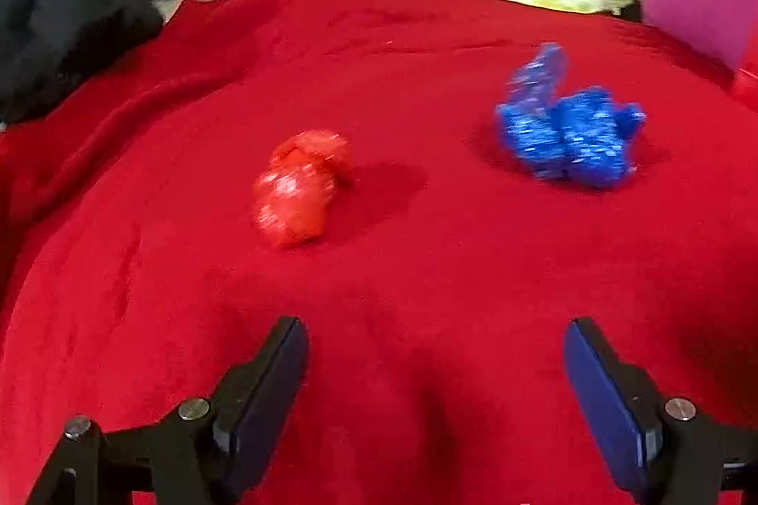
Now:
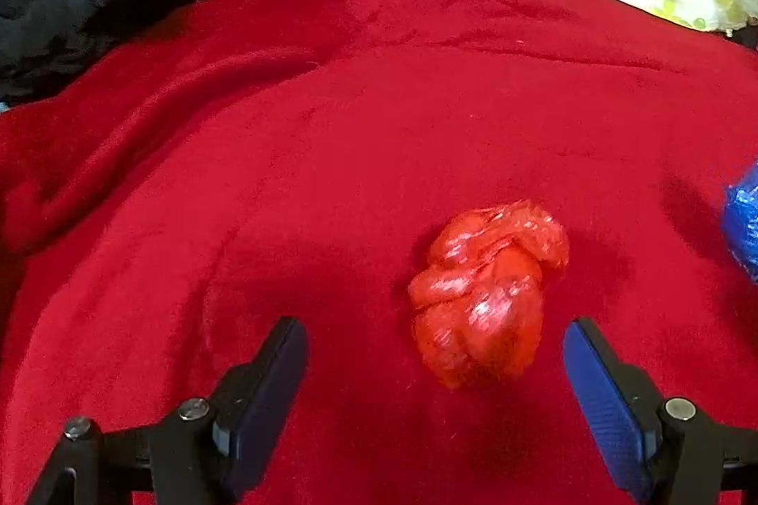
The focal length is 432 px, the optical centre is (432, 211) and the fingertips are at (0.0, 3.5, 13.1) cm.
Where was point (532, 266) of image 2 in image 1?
[312, 160]
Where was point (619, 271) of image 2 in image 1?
[414, 180]
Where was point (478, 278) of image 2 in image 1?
[279, 169]
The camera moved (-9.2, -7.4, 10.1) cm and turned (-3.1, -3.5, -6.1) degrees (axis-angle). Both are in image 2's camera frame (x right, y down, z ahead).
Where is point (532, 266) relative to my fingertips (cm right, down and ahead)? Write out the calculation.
Match in image 1: (312, 160)
Lens distortion: small
With the camera's turn undone = (312, 160) rotated by (3.1, 3.5, 6.1) degrees = (346, 126)
Shift in x = 346 - 532 = -186 px
Pixels from centre = 346 - 432 = -86 px
Depth = (focal length * move right - pixels from centre * move ahead) / shift = (432 * (-9.2) - (-86) * 10.1) / (-186) = (-3974.4 - (-868.6)) / (-186) = -3105.8 / (-186) = 16.7 cm
Right of the camera: about 4.0 cm
Down from the camera: about 2.2 cm
From the fingertips = (right, down, depth) - fingertips = (4.0, 2.2, 16.7) - (0.0, 3.5, 13.1) = (4.0, -1.3, 3.6) cm
Is that point where the fingertips would close? no
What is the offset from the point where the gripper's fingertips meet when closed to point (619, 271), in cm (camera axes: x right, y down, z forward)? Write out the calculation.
Match in image 1: (414, 180)
Lens distortion: too large to triangulate
Depth by eye: about 22.0 cm
Right of the camera: about 10.2 cm
Down from the camera: about 3.3 cm
From the fingertips = (right, down, depth) - fingertips = (10.2, 3.3, 22.0) - (0.0, 3.5, 13.1) = (10.2, -0.2, 8.9) cm
Is that point where the fingertips would close? no
